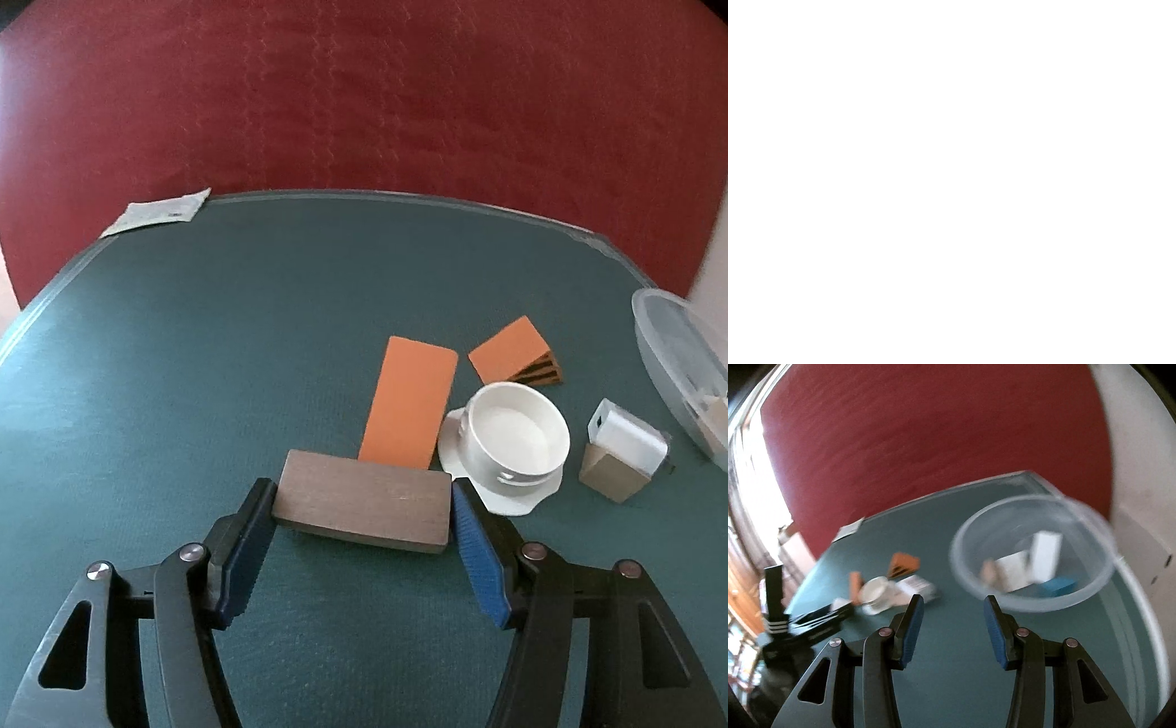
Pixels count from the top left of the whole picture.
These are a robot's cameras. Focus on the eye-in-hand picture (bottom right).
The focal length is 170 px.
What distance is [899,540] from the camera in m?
0.381

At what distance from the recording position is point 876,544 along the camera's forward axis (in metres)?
0.409

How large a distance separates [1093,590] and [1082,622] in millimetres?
39

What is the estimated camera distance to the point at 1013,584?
0.620 feet

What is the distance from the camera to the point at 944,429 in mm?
467

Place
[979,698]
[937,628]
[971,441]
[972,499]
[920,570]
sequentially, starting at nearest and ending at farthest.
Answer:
[979,698], [937,628], [920,570], [972,499], [971,441]

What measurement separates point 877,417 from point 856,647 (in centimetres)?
67.5

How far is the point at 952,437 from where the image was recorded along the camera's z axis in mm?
486

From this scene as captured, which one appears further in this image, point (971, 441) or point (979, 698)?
point (971, 441)

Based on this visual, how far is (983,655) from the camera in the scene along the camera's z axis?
0.480ft

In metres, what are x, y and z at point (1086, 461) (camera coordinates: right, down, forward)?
(0.544, -0.371, 0.471)

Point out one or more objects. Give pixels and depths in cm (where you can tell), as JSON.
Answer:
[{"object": "blue block", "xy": [1059, 585], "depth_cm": 14.9}, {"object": "clear plastic bowl", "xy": [1092, 588]}]

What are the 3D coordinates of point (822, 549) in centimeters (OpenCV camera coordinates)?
(-74.3, -1.8, 78.1)

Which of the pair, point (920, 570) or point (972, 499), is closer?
point (920, 570)

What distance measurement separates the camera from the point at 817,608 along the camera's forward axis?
0.285 metres

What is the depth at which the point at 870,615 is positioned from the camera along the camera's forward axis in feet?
0.759

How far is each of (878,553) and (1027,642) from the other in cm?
36.6

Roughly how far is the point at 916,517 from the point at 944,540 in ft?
0.547
